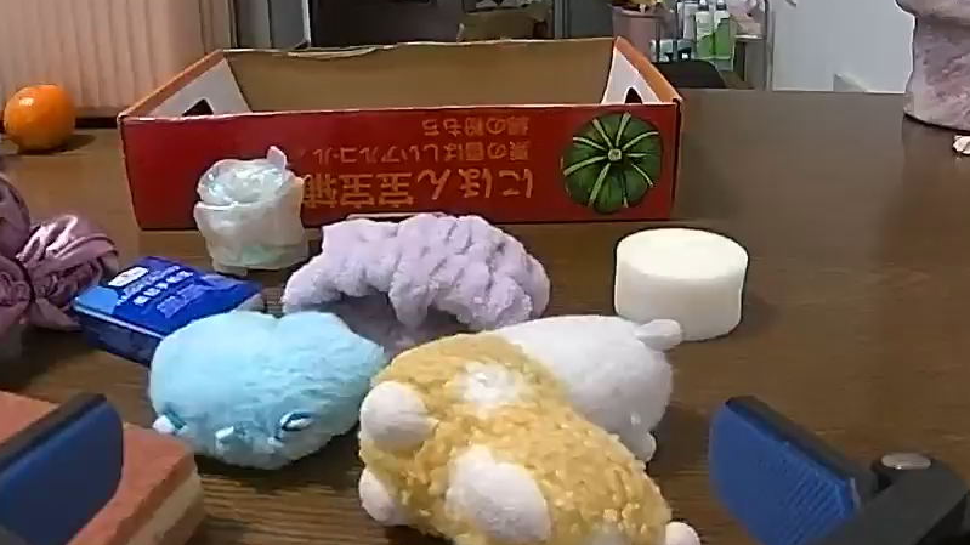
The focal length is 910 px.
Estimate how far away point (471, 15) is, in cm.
460.5
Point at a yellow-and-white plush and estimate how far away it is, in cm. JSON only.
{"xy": [481, 456], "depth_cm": 23.4}
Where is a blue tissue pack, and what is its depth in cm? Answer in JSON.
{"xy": [124, 313], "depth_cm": 37.6}
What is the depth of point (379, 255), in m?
0.353
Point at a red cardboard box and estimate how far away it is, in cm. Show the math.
Pixel: (515, 132)
Endpoints: (122, 138), (679, 128)
Size in pixels = sqrt((679 - 122)**2 + (138 - 128)**2) = 557 px
Actual size ~ 32.2 cm
Distance from the camera = focal length * actual size / size in pixels = 910 * 32.2 / 557 = 52.6 cm
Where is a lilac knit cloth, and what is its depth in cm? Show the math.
Pixel: (427, 276)
Endpoints: (284, 291), (545, 272)
Size in pixels = sqrt((545 - 284)**2 + (291 - 272)**2) = 262 px
Actual size ~ 10.8 cm
Distance from the camera = focal length * actual size / size in pixels = 910 * 10.8 / 262 = 37.5 cm
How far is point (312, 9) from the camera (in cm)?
510.9
